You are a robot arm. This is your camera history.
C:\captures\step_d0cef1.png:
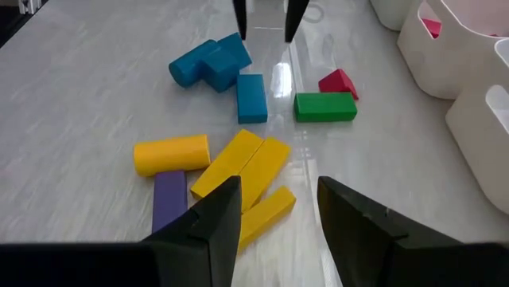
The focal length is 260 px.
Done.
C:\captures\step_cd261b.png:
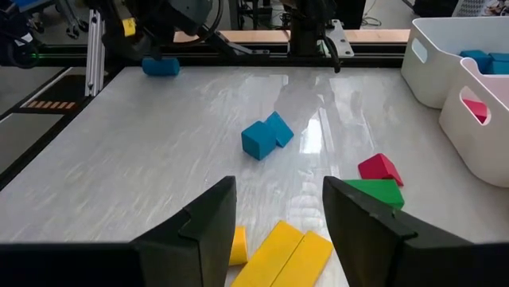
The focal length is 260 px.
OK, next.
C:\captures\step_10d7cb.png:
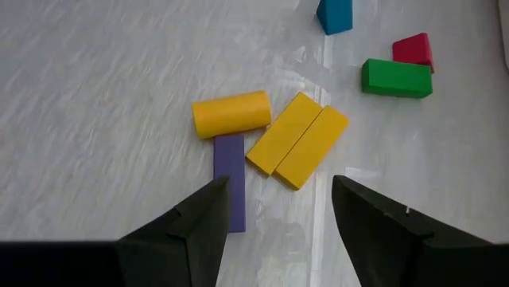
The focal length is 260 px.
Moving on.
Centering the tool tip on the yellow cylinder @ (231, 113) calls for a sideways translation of one inch to the left.
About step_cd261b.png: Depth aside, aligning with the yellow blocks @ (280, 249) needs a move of zero inches to the right and four inches down.
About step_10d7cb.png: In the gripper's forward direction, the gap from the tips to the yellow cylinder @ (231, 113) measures four inches.
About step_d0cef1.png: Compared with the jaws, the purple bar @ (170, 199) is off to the left.
